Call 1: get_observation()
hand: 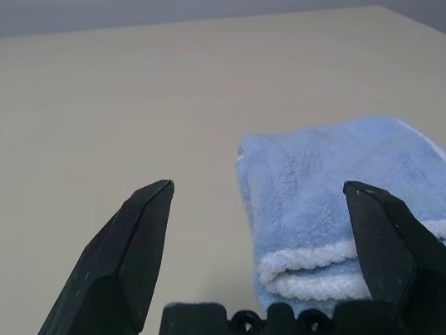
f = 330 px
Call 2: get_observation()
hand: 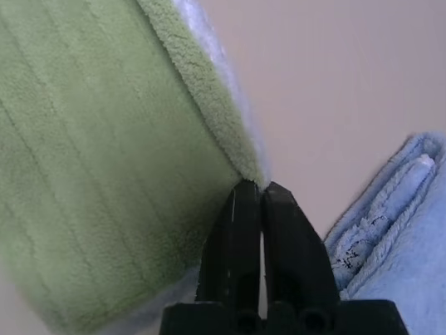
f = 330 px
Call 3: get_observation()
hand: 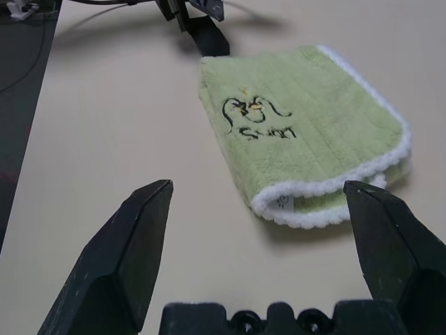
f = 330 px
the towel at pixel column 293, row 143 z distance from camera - 22.0 cm
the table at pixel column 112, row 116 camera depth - 27.7 cm
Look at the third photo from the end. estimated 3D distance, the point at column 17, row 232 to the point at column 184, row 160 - 14.5 cm
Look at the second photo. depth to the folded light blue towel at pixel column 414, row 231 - 15.8 cm
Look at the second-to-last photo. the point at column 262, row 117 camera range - 16.8 cm
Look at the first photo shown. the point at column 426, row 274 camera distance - 7.3 cm
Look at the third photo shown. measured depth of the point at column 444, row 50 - 36.0 cm
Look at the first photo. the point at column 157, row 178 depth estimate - 28.6 cm
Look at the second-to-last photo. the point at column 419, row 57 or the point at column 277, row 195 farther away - the point at column 419, row 57
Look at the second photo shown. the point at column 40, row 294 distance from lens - 11.4 cm
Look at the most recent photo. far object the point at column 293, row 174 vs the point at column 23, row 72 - the point at column 23, row 72
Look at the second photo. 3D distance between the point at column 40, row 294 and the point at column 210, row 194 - 7.1 cm
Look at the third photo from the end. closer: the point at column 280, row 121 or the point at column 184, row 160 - the point at column 184, row 160
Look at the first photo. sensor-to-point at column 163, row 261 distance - 20.8 cm
